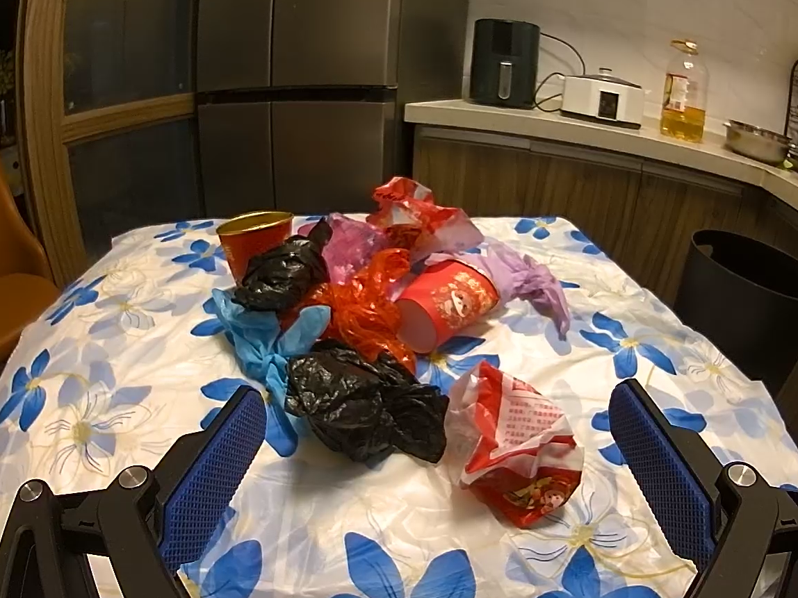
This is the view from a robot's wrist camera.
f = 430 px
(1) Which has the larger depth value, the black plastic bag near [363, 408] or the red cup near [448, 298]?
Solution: the red cup
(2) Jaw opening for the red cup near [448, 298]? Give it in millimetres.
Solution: about 60 mm
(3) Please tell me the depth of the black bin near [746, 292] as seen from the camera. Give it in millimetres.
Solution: about 379 mm
